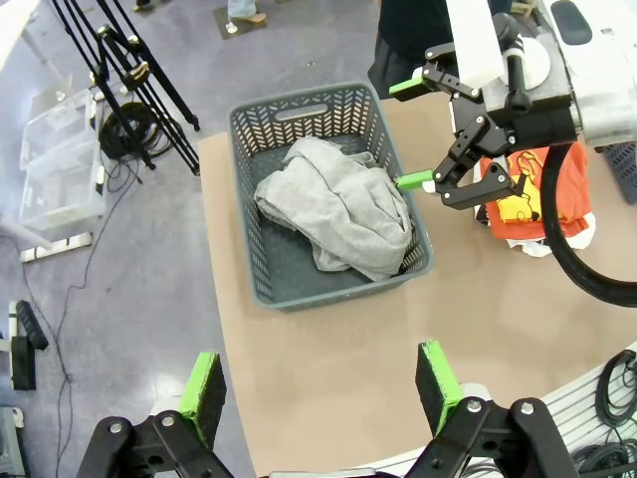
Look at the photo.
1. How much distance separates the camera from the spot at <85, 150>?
1.55m
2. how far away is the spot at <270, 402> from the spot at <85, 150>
1.69m
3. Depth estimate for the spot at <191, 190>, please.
1.57m
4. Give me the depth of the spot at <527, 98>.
0.17m
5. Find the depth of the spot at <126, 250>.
1.49m
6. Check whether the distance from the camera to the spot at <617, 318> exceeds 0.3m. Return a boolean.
True
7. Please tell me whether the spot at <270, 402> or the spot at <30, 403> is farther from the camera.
The spot at <30, 403>
